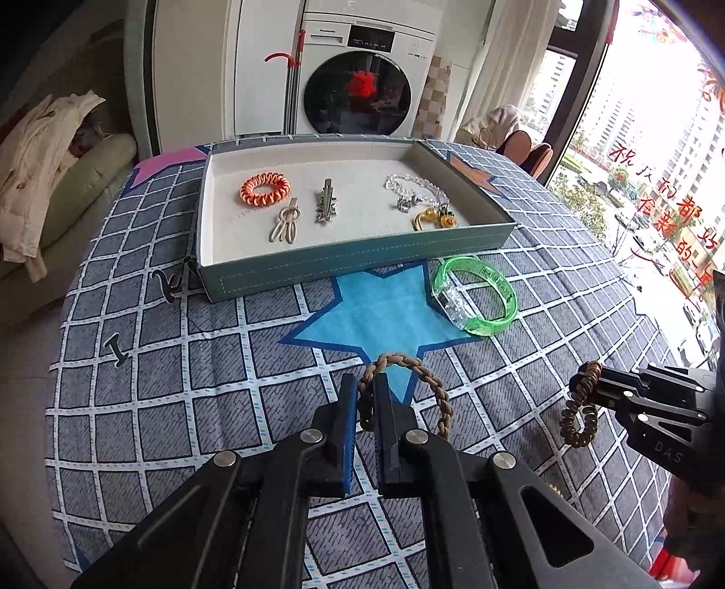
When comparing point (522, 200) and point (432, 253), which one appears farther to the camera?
point (522, 200)

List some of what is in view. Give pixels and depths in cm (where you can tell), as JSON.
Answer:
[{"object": "grey jewelry tray", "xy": [353, 267], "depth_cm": 20.9}, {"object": "orange spiral hair tie", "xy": [266, 190]}, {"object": "clear chain bracelet", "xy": [417, 188]}, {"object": "blue star", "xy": [380, 313], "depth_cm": 19.7}, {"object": "yellow charm", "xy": [432, 217], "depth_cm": 27.1}, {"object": "green translucent bangle", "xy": [475, 295]}]

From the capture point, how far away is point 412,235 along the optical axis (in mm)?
204

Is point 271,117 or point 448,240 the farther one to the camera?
point 271,117

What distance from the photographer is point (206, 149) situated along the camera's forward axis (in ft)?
1.071

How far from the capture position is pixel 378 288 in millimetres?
211

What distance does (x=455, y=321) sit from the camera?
20.1 cm

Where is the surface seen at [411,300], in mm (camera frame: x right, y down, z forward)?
(35, -7, 209)

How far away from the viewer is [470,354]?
187 mm

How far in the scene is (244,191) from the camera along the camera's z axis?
0.789 ft

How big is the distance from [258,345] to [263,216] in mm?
133

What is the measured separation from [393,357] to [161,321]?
0.161m

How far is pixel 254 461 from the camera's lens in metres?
0.067

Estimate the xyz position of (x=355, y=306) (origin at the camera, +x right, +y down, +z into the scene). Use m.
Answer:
(-0.007, -0.003, 0.198)

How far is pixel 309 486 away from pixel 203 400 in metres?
0.110

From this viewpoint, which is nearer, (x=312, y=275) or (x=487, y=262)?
(x=312, y=275)

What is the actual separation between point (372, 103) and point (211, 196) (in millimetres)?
1146

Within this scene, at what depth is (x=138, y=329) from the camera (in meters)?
0.154
